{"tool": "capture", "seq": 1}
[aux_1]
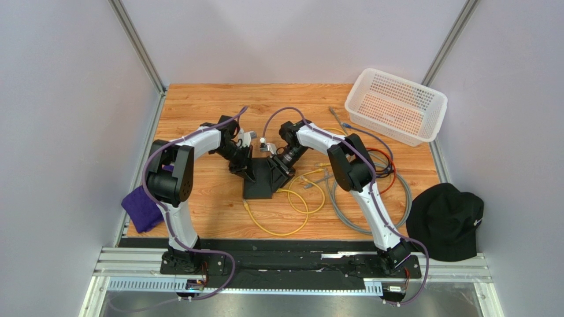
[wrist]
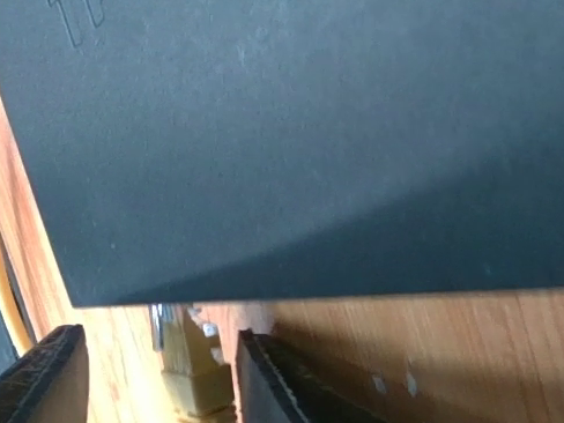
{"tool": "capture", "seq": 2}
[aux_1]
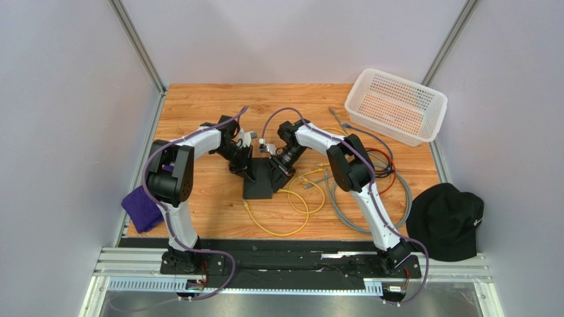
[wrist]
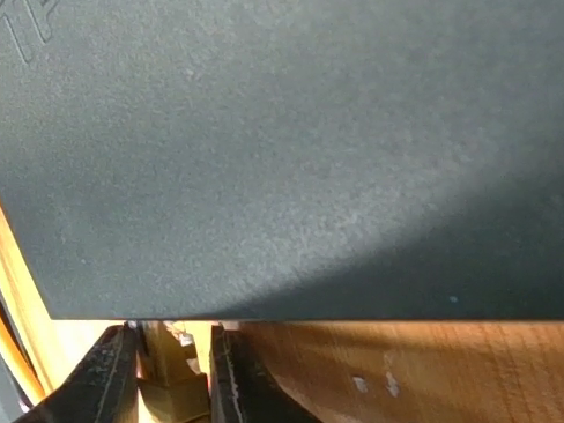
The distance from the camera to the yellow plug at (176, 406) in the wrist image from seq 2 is 0.13 m.
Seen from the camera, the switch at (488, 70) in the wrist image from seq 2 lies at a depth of 0.05 m.
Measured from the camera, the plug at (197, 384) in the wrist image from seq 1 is 0.14 m away.
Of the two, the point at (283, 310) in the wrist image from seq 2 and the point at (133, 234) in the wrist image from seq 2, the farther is the point at (133, 234) in the wrist image from seq 2.
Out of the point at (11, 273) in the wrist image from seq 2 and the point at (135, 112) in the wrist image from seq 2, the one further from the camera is the point at (11, 273) in the wrist image from seq 2.
